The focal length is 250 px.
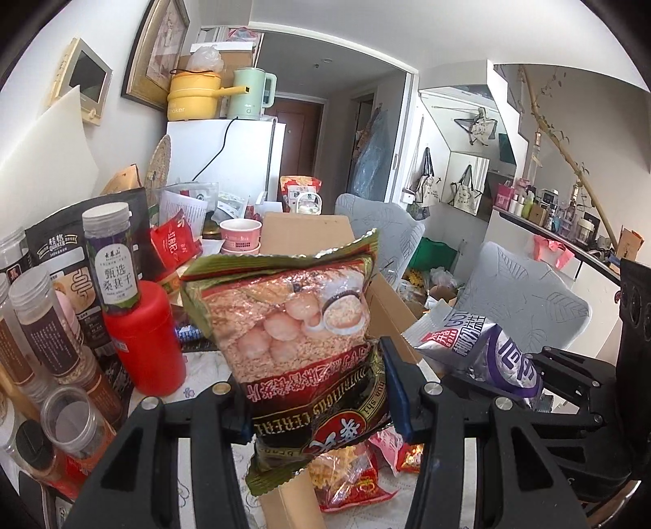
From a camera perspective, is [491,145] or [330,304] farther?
[491,145]

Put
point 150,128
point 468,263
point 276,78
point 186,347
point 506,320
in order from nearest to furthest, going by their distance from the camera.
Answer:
point 186,347 < point 506,320 < point 150,128 < point 276,78 < point 468,263

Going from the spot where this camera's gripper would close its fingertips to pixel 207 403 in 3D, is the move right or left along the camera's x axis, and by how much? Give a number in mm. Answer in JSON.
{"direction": "left", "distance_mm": 38}

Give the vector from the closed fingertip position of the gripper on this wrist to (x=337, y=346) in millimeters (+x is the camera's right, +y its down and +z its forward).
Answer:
(5, -12, -52)

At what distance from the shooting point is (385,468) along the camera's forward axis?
0.243 meters

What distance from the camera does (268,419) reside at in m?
0.069

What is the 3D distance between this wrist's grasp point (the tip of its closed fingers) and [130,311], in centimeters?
24.2

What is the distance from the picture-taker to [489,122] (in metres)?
1.811

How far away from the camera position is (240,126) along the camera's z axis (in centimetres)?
83.5

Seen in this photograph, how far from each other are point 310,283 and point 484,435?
0.082 metres

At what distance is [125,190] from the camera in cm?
27.8

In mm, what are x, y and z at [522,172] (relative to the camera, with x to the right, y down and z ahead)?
(1576, -819, 1390)

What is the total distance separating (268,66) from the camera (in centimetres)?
184.9

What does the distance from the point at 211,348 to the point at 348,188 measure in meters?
2.784

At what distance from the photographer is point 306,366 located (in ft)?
0.240

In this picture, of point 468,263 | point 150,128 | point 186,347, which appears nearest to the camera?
point 186,347

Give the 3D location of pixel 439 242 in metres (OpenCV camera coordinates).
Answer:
(1.067, -0.303, 2.138)

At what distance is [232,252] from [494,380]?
18.06 inches

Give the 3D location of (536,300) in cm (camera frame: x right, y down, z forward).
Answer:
(61.5, 7.2, 52.8)

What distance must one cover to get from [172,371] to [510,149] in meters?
2.194

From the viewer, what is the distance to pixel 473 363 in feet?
0.395

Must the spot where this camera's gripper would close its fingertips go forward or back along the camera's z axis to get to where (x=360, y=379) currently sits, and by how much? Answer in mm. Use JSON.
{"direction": "back", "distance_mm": 44}

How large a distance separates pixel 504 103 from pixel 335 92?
2.396 meters

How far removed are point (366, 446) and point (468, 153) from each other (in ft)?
8.526

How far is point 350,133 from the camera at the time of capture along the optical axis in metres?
2.784

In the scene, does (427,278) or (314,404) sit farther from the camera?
(427,278)

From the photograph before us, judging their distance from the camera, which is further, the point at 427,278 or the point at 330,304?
the point at 427,278
